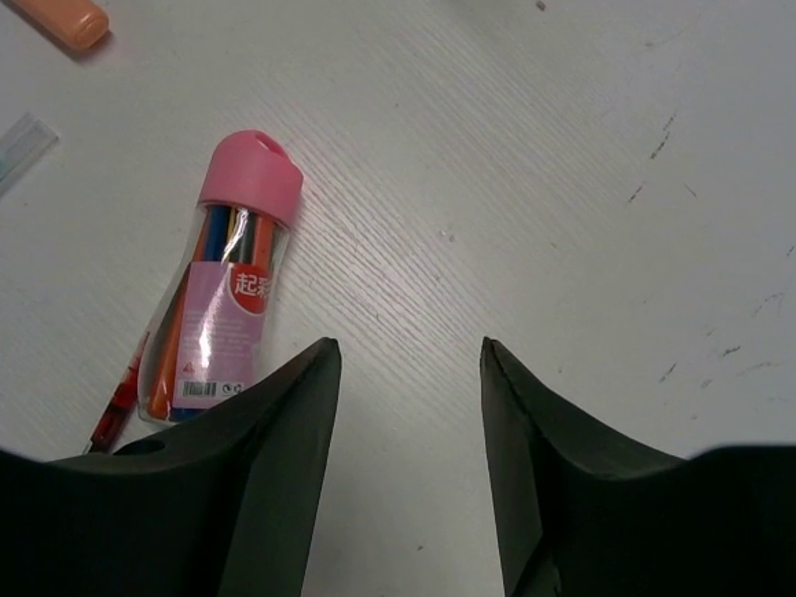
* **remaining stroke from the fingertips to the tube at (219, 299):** 2.2 in
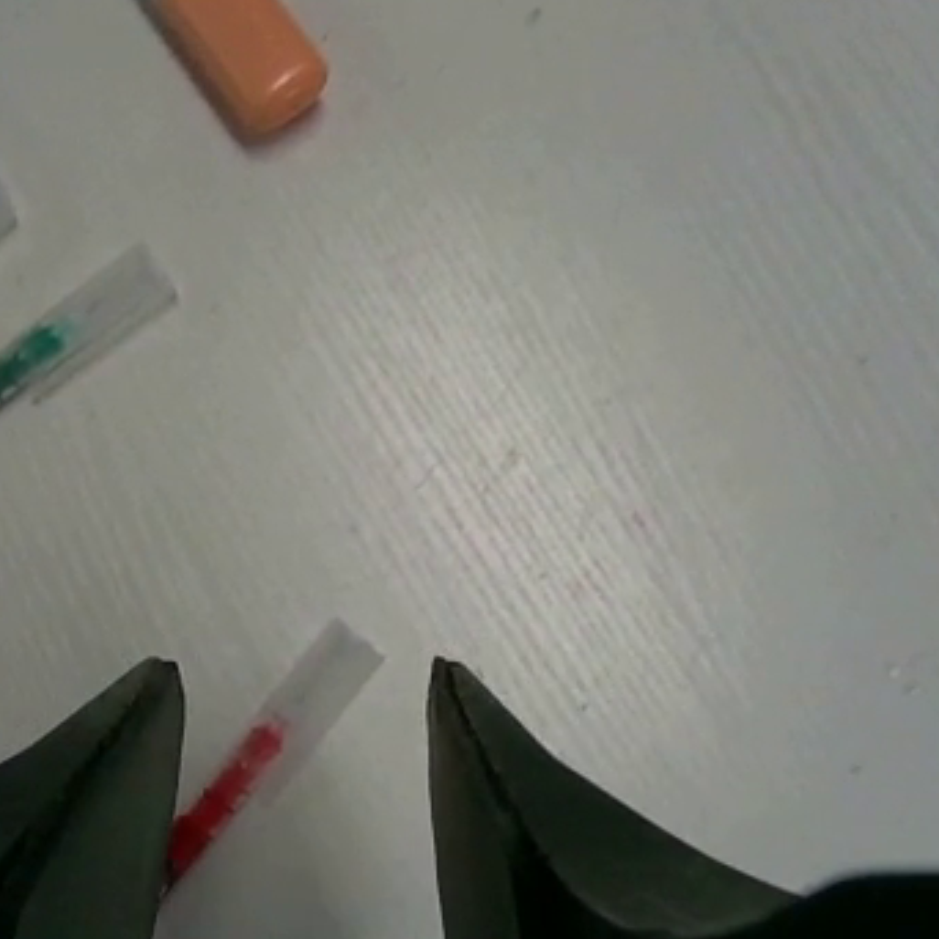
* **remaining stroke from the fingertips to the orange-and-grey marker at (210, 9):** 7.0 in
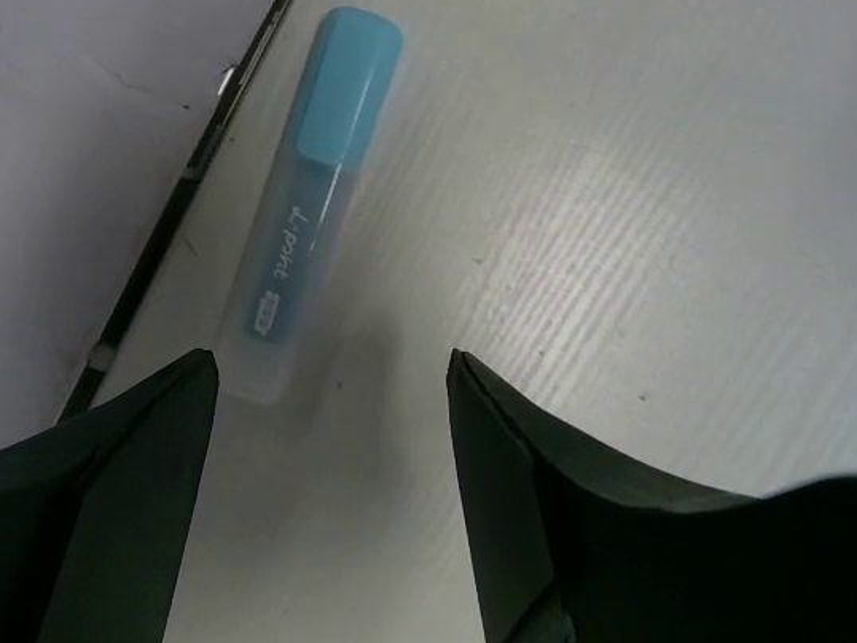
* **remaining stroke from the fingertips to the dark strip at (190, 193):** 2.5 in
